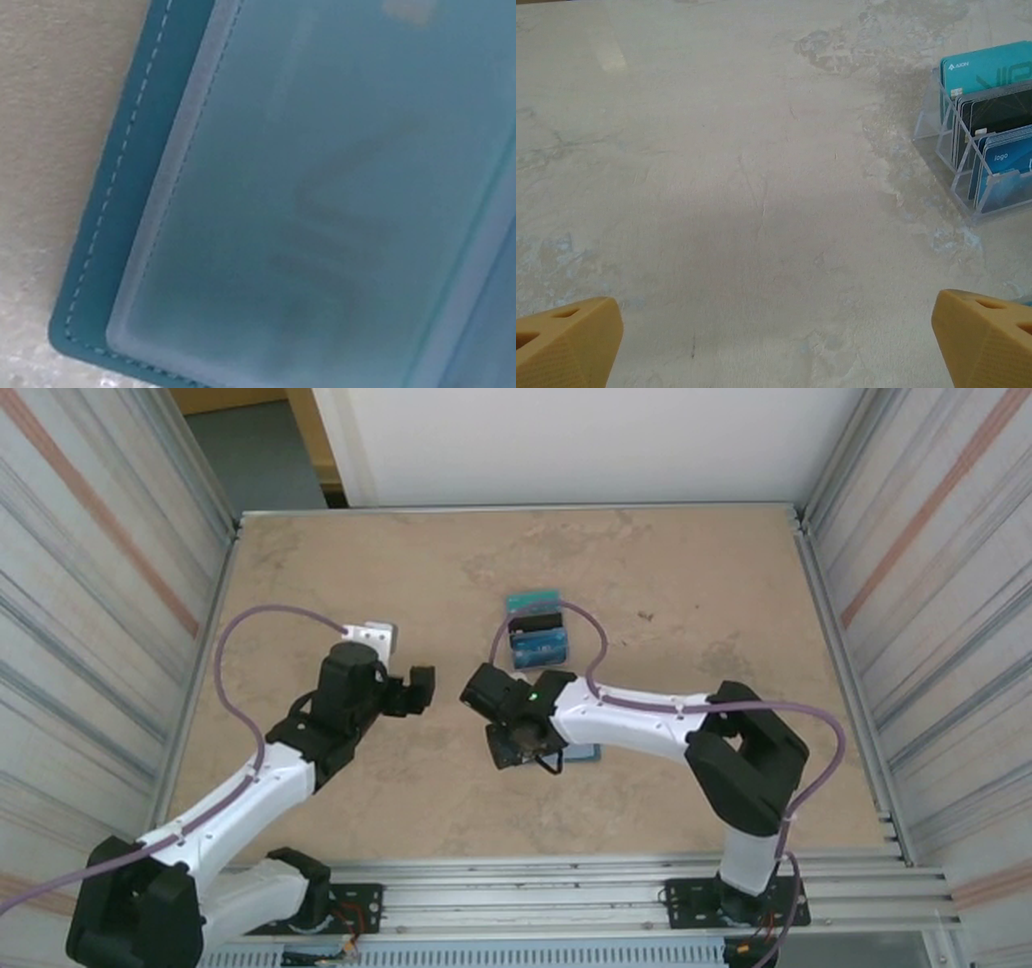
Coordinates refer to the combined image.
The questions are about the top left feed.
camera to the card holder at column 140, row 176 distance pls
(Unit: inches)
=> ~4.8 inches
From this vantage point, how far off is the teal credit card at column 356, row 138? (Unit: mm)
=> ~121 millimeters
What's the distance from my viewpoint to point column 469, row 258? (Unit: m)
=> ~0.126 meters
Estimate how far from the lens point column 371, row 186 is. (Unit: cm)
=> ~12.2 centimeters
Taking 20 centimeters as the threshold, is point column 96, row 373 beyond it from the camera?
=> No
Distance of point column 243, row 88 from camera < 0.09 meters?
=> No
